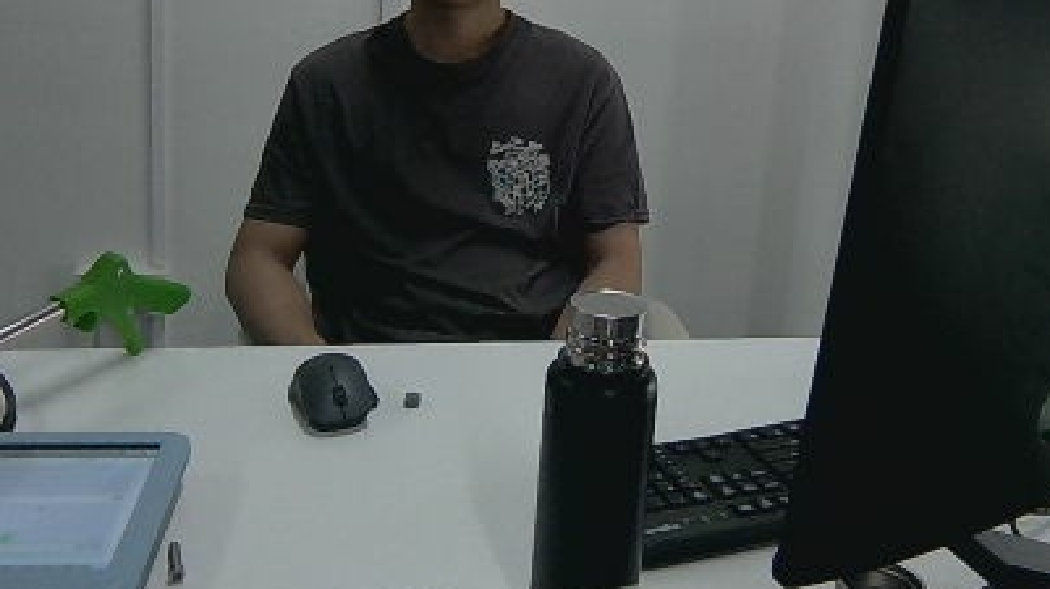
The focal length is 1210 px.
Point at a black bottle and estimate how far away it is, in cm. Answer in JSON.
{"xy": [598, 393], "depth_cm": 72.8}
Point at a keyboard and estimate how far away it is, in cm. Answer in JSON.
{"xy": [716, 498], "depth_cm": 92.8}
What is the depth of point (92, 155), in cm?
228.8
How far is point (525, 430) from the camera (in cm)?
105.3
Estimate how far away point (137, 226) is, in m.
2.338
